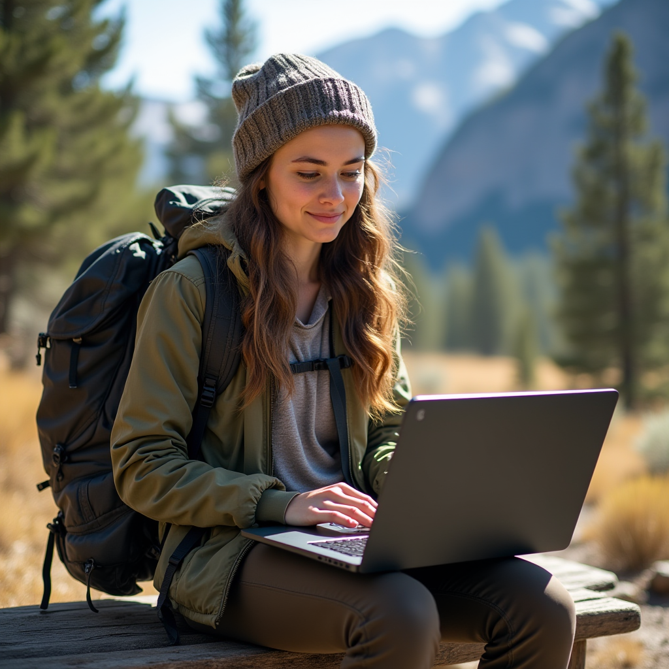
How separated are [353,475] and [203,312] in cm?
67

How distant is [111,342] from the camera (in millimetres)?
2203

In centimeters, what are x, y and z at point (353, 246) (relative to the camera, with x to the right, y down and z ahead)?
(6, -30, 255)

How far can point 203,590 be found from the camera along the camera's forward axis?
1.83 meters

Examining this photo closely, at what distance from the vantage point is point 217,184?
270 centimetres

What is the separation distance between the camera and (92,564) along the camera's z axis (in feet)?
6.97

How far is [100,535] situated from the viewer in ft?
7.01

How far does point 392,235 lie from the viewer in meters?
2.66

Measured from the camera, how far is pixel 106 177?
47.5ft

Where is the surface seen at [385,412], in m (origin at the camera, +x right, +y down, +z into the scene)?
(0.17, 0.26, 2.47)

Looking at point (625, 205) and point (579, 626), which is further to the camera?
point (625, 205)

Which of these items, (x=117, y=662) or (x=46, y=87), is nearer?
(x=117, y=662)

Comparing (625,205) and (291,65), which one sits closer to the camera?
(291,65)

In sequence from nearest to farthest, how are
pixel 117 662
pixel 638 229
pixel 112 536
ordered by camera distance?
1. pixel 117 662
2. pixel 112 536
3. pixel 638 229

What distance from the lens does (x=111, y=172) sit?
48.7 feet

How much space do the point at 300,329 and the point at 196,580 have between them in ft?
2.63

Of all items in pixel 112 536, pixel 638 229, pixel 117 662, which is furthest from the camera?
pixel 638 229

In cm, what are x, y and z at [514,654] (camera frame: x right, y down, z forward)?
(43, 77, 180)

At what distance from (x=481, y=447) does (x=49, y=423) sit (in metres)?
1.29

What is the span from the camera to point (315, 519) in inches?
72.2

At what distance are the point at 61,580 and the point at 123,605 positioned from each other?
1858 mm

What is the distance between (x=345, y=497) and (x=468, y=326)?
44.1m

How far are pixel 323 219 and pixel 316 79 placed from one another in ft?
1.31
